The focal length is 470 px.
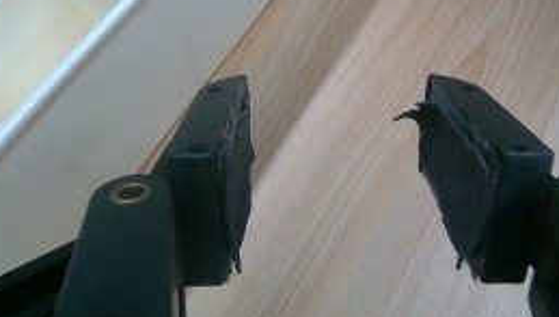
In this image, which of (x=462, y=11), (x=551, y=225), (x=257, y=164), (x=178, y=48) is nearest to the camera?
(x=551, y=225)

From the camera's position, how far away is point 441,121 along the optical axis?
95 mm

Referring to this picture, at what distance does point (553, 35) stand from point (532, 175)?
17.1cm

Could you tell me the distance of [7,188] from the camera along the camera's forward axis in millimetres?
119

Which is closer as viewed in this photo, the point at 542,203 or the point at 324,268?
the point at 542,203

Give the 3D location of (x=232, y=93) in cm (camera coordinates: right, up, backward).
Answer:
(-1.0, 1.4, -9.9)

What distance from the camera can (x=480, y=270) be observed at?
0.273 feet

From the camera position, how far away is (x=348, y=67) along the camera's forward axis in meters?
0.204

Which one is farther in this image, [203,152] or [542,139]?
[542,139]

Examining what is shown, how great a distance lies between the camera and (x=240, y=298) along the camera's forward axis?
6.65 inches

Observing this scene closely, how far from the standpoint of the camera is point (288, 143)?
191 millimetres

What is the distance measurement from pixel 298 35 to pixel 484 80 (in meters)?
0.085

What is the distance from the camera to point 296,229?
0.583 feet

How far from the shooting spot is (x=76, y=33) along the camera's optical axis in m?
0.191

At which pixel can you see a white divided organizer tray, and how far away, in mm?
(115, 46), 126 mm

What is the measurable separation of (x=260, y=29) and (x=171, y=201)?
0.490 feet

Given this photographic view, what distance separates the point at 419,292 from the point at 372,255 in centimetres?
2.1

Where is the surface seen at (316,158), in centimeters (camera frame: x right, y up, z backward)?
(1.5, 0.0, -18.8)
